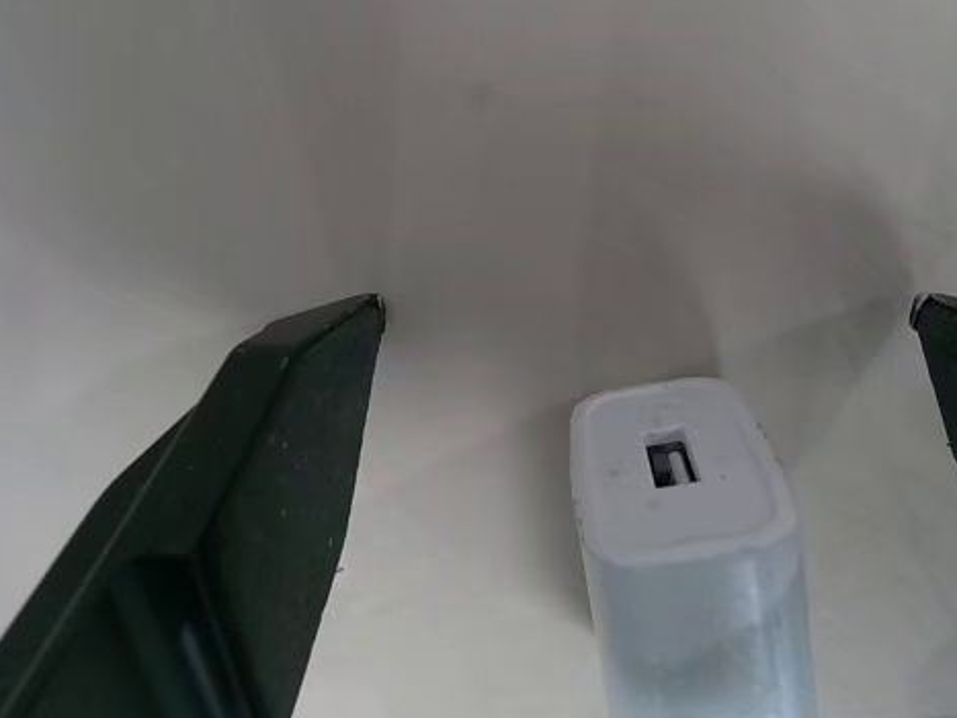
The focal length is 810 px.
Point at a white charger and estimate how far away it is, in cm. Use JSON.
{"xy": [689, 536], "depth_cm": 8.8}
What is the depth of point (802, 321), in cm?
11.1
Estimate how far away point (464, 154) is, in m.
0.102
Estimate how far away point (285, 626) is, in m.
0.071
